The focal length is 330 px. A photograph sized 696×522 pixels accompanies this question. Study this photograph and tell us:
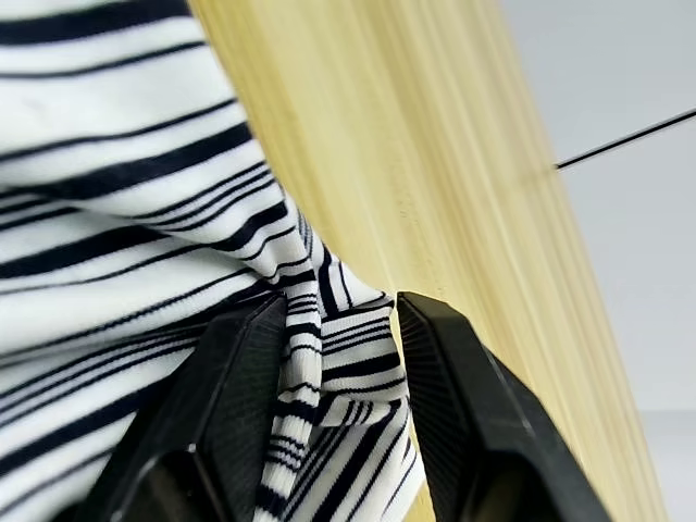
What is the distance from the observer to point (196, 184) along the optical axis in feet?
0.240

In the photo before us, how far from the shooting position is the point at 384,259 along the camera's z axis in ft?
0.469

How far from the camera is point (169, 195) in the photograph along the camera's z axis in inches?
2.76

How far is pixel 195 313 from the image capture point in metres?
0.074

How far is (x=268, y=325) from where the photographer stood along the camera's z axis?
0.260 feet

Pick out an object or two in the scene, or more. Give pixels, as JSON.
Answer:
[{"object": "striped cloth", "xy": [109, 131]}]

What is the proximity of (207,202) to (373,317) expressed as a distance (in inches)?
2.44

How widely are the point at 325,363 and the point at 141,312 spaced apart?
51 mm

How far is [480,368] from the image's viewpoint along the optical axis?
6.1cm

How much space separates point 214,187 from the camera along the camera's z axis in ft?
0.248

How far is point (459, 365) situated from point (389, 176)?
12.8 cm

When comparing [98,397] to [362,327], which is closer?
[98,397]

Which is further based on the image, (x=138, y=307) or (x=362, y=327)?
(x=362, y=327)

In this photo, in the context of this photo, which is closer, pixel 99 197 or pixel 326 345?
pixel 99 197

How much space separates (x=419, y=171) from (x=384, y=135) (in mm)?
35

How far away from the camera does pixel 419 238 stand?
0.176m

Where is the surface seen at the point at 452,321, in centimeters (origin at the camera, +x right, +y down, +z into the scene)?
(2.3, 0.9, 7.2)

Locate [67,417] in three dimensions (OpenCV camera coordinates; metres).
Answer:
(-0.052, 0.026, 0.061)
